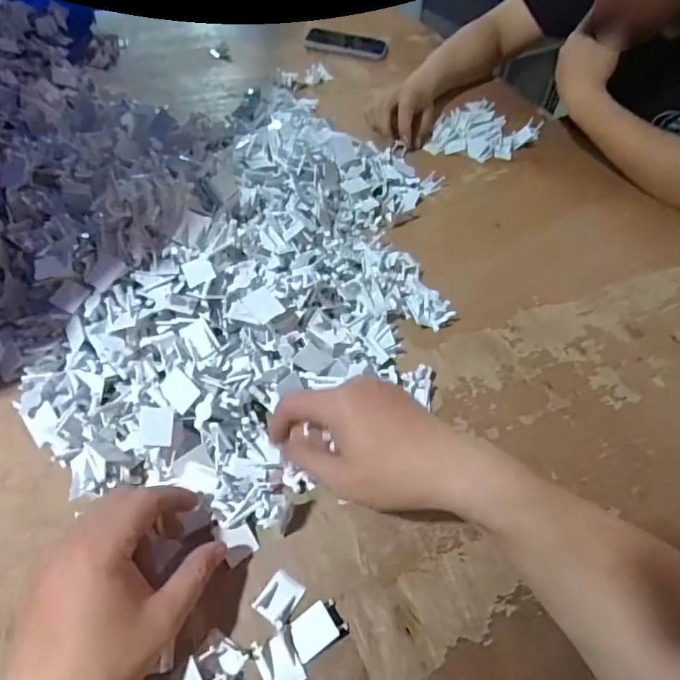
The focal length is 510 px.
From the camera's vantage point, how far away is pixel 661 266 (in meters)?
0.59

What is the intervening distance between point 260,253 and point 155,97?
438 millimetres

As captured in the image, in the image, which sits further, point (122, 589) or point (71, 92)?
point (71, 92)

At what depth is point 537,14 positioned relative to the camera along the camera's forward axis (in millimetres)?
830

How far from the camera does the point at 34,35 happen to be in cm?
76.5

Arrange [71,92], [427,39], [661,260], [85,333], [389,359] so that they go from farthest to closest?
[427,39]
[71,92]
[661,260]
[389,359]
[85,333]

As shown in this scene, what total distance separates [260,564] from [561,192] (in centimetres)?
62.2

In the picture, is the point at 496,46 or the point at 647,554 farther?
the point at 496,46

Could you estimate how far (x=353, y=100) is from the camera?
0.78m

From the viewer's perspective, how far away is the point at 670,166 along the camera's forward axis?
0.63m

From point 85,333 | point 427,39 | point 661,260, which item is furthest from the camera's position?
point 427,39

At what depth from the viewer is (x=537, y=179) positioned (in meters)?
0.72

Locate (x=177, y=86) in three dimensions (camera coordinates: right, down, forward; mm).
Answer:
(-248, -387, 773)

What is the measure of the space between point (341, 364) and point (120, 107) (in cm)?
45.1

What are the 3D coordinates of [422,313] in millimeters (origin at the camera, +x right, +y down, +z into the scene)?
(82, -27, 506)

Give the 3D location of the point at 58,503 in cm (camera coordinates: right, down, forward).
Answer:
(-20.5, 11.9, 37.0)

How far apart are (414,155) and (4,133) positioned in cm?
49.8

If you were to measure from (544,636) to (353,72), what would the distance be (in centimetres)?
82.5

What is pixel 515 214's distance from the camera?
654mm

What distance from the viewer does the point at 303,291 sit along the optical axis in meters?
0.45

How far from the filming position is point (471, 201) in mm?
653

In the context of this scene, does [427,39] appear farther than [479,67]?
Yes

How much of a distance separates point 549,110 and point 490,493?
74.4 cm
